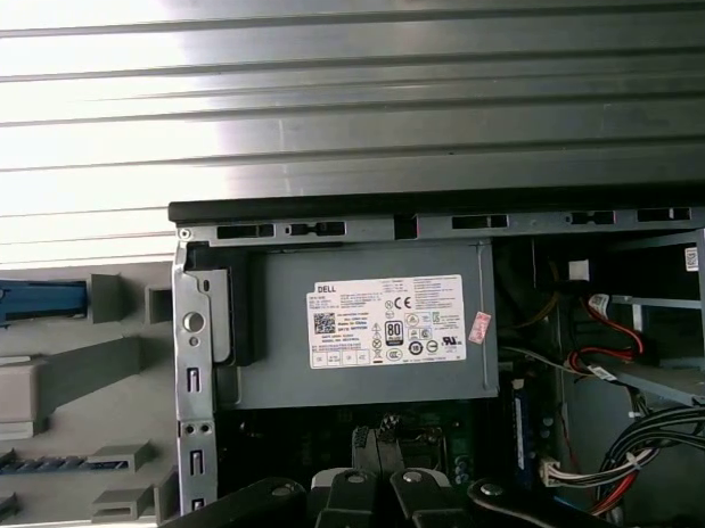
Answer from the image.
Prompt: Along the viewing direction, how far away is point x=43, y=234?
Response: Around 0.373 m

Prompt: Range to point x=47, y=306?
Response: Around 0.289 m

Prompt: How far from point x=56, y=504 is point x=43, y=234?
Response: Around 0.221 m

Prompt: Determine whether point x=47, y=494 is positioned at a distance of less than 0.2 m from the camera.
Response: No

Prompt: hey which is further back, point x=444, y=498 or point x=599, y=504
Response: Point x=599, y=504

